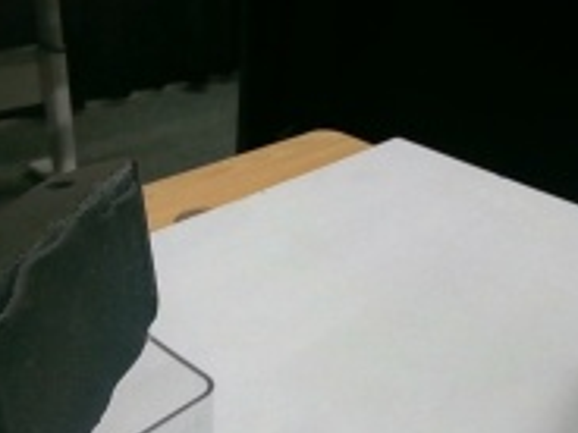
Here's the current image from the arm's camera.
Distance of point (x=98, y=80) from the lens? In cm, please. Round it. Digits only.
253

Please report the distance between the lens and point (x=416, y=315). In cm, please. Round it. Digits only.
44

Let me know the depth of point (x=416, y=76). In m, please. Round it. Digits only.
1.42

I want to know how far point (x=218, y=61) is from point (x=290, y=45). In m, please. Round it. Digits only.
1.36

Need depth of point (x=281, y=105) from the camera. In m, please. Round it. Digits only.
1.64

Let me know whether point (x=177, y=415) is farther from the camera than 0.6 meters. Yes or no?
No.

